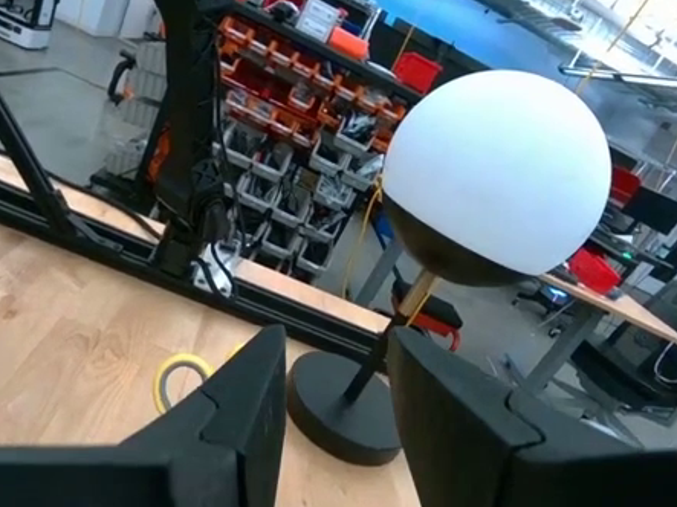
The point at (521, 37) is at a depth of 4.57 m.
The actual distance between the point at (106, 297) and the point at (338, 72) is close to 1.81 m.
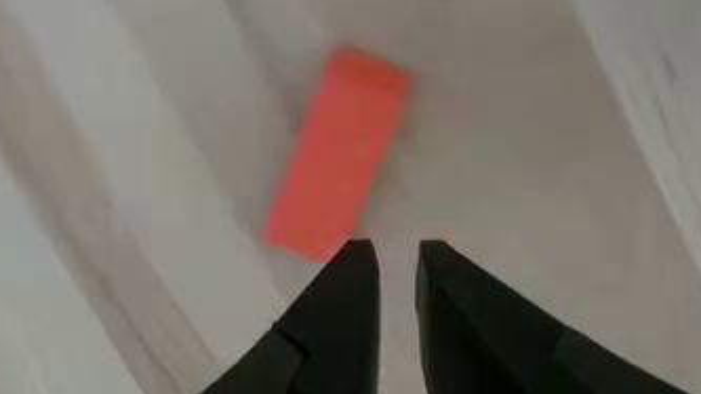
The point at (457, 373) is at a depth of 0.08 m.
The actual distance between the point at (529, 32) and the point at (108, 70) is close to 0.10 m.
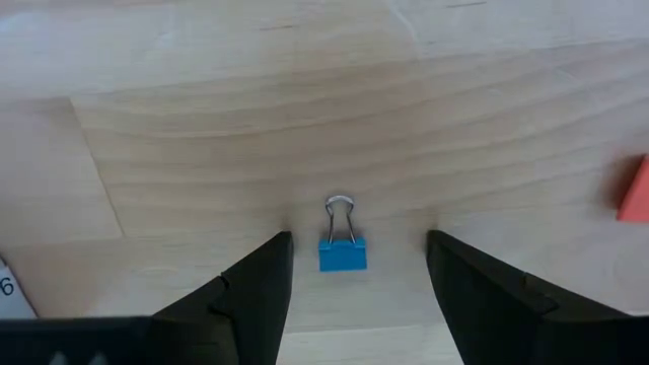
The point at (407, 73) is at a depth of 0.08 m.
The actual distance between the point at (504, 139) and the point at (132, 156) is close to 0.10 m.
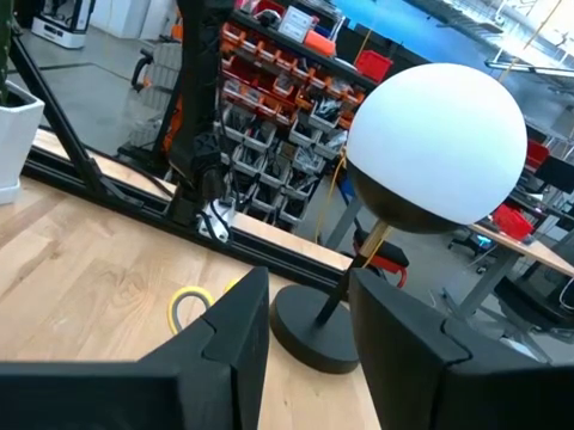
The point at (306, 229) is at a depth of 2.79 m.
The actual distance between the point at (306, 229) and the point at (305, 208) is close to 0.45 m.
